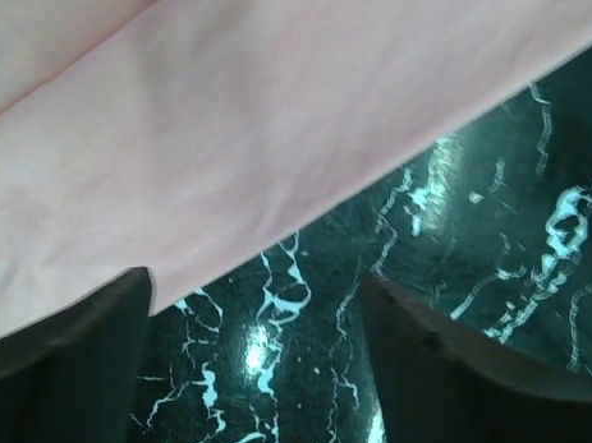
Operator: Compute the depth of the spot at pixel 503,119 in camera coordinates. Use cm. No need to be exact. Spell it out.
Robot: Twenty-four centimetres
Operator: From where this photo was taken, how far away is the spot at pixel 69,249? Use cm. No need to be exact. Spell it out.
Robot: Twenty-three centimetres
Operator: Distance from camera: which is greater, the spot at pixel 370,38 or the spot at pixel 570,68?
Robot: The spot at pixel 570,68
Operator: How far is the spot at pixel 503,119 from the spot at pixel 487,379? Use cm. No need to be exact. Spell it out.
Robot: Twenty centimetres
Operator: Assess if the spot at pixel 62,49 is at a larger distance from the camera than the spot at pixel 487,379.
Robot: Yes
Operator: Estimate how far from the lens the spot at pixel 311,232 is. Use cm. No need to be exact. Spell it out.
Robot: Twenty-five centimetres
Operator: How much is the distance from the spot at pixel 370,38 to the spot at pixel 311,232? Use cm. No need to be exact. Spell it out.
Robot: Ten centimetres
